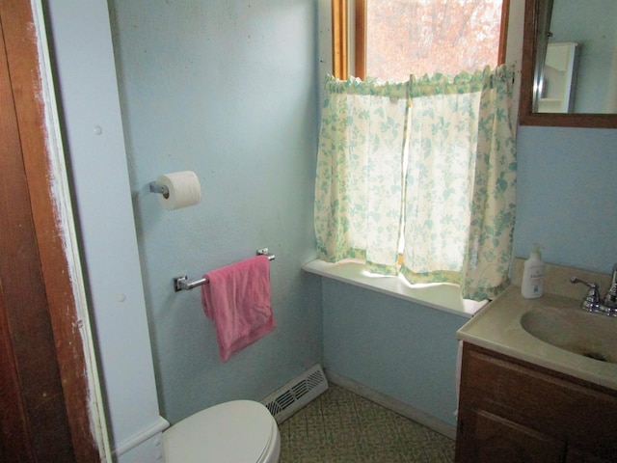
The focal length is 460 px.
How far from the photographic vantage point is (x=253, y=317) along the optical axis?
1929 mm

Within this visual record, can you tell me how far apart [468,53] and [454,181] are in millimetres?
498

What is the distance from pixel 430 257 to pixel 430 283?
123mm

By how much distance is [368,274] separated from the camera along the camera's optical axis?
218 centimetres

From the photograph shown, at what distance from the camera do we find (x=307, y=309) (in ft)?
7.77

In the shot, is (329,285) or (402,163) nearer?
(402,163)

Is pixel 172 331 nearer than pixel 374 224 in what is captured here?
Yes

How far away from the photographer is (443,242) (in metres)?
1.91

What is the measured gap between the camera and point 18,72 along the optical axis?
53 centimetres

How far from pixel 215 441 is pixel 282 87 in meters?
1.42

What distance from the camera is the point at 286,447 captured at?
2.11 meters

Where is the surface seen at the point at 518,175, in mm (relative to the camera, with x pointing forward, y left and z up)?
(1703, -778, 209)

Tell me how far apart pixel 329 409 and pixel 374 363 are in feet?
1.10

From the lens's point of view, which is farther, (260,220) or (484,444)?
(260,220)

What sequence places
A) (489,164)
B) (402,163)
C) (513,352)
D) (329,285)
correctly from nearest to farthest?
1. (513,352)
2. (489,164)
3. (402,163)
4. (329,285)

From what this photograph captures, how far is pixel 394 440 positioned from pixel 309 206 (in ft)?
3.81

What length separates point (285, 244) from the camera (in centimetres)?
217

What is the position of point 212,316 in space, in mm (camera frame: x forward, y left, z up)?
(1841, 385, -342)

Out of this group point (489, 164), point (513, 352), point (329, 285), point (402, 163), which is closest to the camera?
point (513, 352)

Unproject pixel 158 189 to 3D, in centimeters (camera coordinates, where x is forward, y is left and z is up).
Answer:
(152, 50, 14)

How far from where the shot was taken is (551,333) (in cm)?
157

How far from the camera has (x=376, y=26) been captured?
2.07 m

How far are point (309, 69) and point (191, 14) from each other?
2.17 feet
